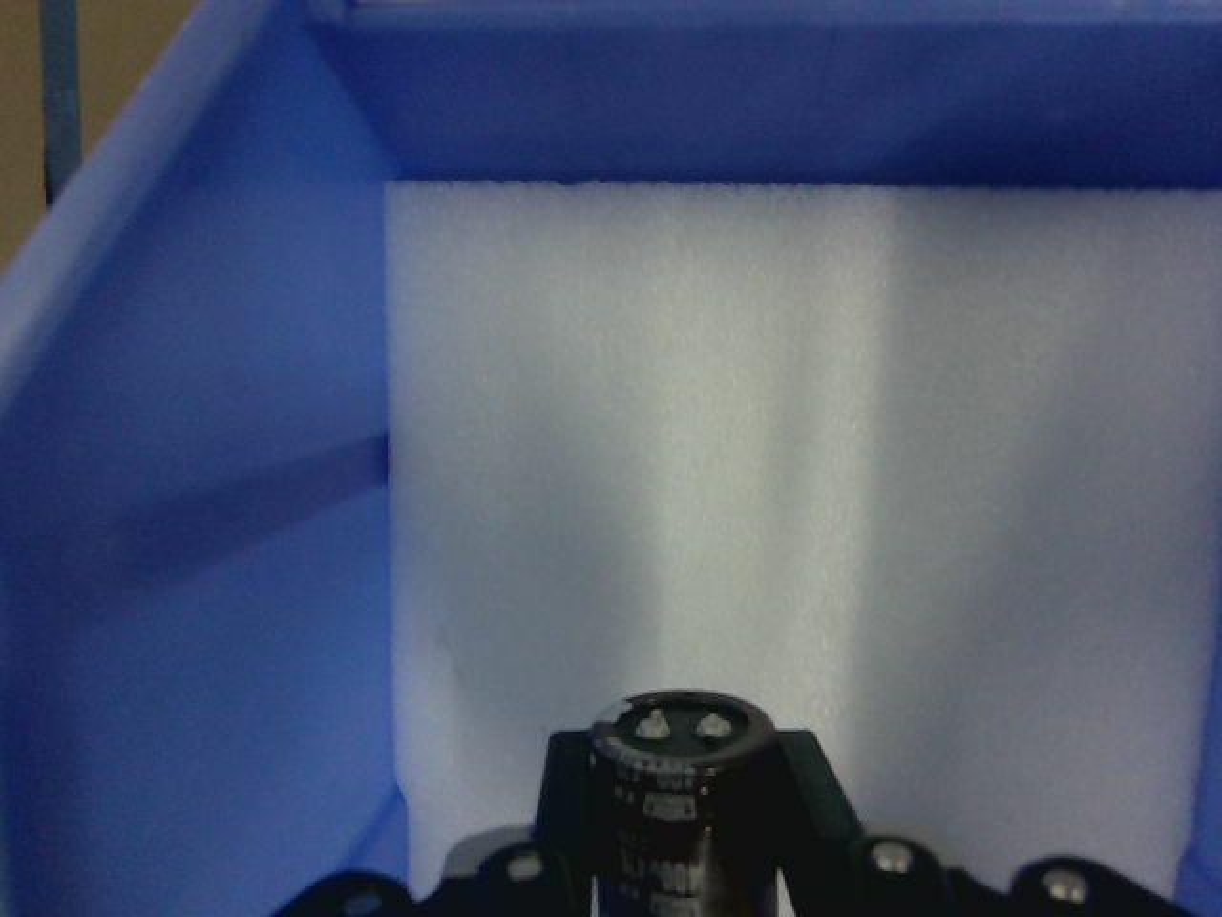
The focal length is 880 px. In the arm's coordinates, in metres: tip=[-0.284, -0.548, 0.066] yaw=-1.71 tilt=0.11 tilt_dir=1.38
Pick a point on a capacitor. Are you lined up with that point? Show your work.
Capacitor: pixel (680, 759)
Spot straight below the gripper: (682, 784)
Error right in the image ~ 0.001 m
Error up in the image ~ 0.018 m
Image right, in the arm's axes = (cos(yaw), sin(yaw)) = (cos(-1.71), sin(-1.71)) = (-0.139, -0.990)
Image up, in the arm's axes = (-sin(yaw), cos(yaw)) = (0.990, -0.139)
Move = error right * image right + error up * image up = 0.001 * (-0.139, -0.990) + 0.018 * (0.990, -0.139) = (0.018, -0.003) m
New position = tip + move = (-0.284, -0.548) + (0.018, -0.003) = (-0.266, -0.551) m
Distance to move = sqrt(0.018**2 + (-0.003)**2) = 0.018 m
Lined up (within 0.02 m)? 0.018 < 0.02, so yes
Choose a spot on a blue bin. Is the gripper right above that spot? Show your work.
Blue bin: pixel (197, 539)
Spot straight below the gripper: (682, 784)
Error right in the image ~ -0.073 m
Error up in the image ~ 0.050 m
Image right, in the arm's axes = (cos(yaw), sin(yaw)) = (cos(-1.71), sin(-1.71)) = (-0.139, -0.990)
Image up, in the arm's axes = (-sin(yaw), cos(yaw)) = (0.990, -0.139)
Move = error right * image right + error up * image up = -0.073 * (-0.139, -0.990) + 0.050 * (0.990, -0.139) = (0.060, 0.065) m
New position = tip + move = (-0.284, -0.548) + (0.060, 0.065) = (-0.224, -0.483) m
Distance to move = sqrt(0.060**2 + 0.065**2) = 0.088 m
Lined up (within 0.02 m)? 0.088 >= 0.02, so no
